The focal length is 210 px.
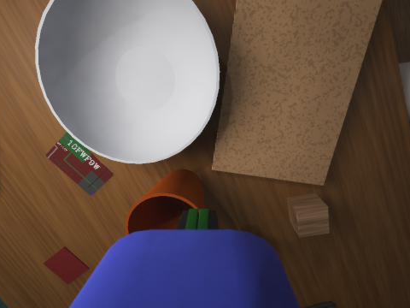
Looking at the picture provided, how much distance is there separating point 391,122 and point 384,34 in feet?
0.355

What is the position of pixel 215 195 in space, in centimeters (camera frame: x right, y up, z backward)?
(1.7, -6.1, -30.8)

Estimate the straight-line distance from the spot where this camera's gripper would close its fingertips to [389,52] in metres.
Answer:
0.293

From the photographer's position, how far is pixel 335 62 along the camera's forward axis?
9.01 inches

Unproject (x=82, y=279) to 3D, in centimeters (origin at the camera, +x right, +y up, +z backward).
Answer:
(-21.4, -21.9, -37.0)

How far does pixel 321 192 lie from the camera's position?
29.5 centimetres

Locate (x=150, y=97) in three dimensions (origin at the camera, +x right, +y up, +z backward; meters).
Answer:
(-0.069, 0.073, -0.270)

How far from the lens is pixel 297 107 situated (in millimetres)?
245

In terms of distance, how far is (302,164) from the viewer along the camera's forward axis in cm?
26.4

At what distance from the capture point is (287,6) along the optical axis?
0.217 meters

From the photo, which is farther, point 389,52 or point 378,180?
point 378,180

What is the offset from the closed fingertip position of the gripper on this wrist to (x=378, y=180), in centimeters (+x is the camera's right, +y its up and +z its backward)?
(24.9, 1.1, -13.1)

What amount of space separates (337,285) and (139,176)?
1.213 ft

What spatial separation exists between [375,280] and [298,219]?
21.1 centimetres

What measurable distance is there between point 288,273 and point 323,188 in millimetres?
161

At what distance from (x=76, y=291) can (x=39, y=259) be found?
85 millimetres

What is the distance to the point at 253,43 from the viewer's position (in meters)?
0.229

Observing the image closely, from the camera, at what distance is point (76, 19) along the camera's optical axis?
0.223 metres

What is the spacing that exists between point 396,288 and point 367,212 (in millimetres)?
160

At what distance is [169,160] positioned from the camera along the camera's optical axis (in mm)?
297

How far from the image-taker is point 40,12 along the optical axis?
0.255 metres
